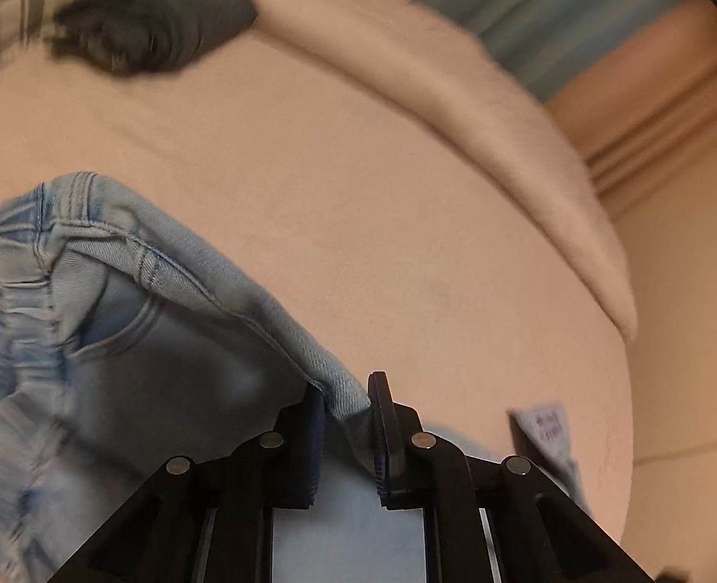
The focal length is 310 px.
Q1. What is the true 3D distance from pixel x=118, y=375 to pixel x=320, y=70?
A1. 0.549 m

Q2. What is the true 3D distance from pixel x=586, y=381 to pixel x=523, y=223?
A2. 0.350 m

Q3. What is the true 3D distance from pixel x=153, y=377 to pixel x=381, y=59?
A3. 0.572 m

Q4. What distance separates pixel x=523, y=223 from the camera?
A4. 0.577 m

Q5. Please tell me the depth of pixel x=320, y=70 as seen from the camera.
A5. 0.456 m

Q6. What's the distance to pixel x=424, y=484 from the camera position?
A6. 0.068 m

